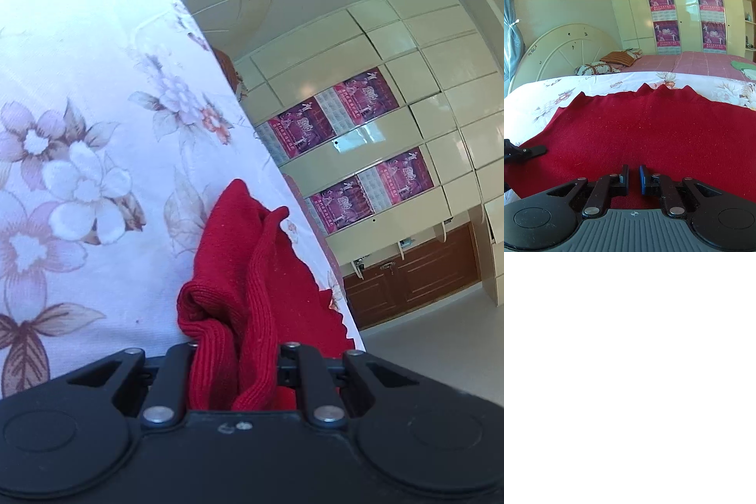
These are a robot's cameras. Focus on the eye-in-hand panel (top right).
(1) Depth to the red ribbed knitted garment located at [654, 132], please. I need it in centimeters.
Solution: 17.1
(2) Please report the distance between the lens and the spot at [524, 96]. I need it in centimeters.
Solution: 51.7
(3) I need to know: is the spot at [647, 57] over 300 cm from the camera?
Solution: no
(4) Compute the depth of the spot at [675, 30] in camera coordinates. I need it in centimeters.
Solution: 175.7
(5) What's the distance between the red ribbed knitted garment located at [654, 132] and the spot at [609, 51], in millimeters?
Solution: 2016
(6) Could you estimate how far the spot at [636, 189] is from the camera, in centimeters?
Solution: 12.1
